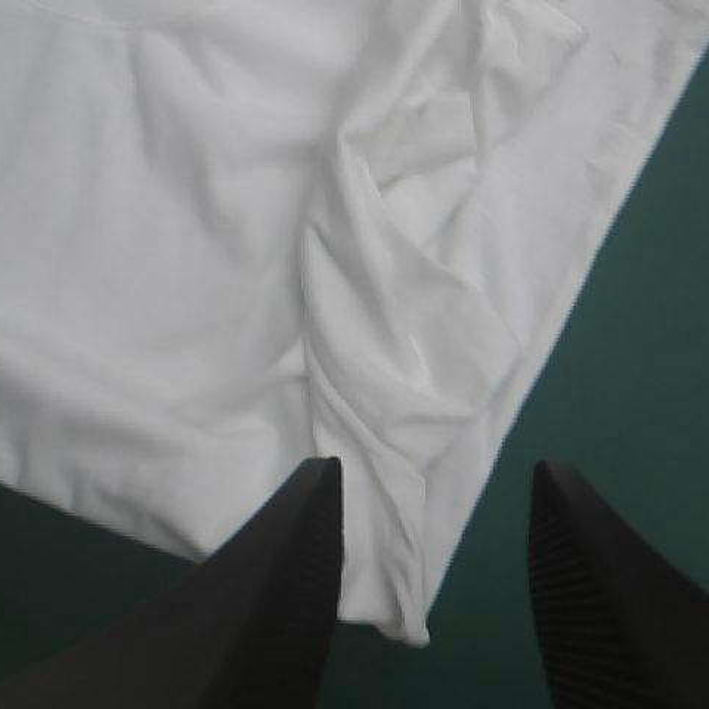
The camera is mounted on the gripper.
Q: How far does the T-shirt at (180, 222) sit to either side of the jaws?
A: left 0.102 m
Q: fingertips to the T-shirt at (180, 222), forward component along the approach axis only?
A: 0.188 m
